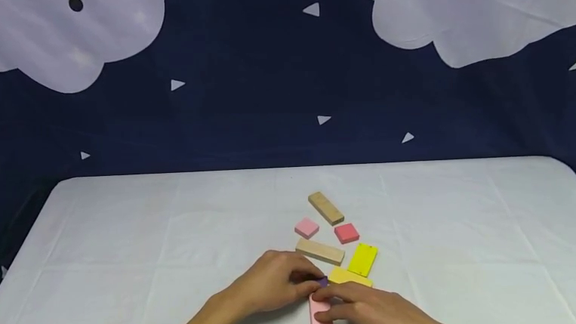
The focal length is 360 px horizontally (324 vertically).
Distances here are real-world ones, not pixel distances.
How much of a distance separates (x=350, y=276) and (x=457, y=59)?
38.4 cm

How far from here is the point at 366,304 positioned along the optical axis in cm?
40.9

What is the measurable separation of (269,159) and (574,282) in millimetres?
527

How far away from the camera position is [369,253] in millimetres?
557

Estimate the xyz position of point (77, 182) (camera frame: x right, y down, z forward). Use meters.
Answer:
(-0.439, 0.045, 0.704)

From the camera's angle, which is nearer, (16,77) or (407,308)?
(407,308)

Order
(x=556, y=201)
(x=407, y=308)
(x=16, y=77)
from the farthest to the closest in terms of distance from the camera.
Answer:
1. (x=556, y=201)
2. (x=16, y=77)
3. (x=407, y=308)

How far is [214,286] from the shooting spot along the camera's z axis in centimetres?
52.1

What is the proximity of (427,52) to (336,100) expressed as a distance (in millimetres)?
147

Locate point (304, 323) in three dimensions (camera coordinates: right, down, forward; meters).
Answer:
(0.025, 0.253, 0.479)

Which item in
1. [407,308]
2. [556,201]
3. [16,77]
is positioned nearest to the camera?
[407,308]

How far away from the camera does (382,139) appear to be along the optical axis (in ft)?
2.32

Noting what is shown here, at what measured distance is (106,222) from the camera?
626 millimetres

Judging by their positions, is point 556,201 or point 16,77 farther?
point 556,201

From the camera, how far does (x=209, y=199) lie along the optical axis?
0.67m

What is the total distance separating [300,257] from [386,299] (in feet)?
0.42

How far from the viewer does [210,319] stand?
1.318ft

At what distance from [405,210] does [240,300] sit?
1.168 ft

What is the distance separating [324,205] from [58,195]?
531 millimetres

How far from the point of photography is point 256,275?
44.7 cm

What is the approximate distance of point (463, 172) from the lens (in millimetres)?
717

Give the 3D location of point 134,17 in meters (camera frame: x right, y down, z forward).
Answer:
(-0.207, -0.214, 0.490)
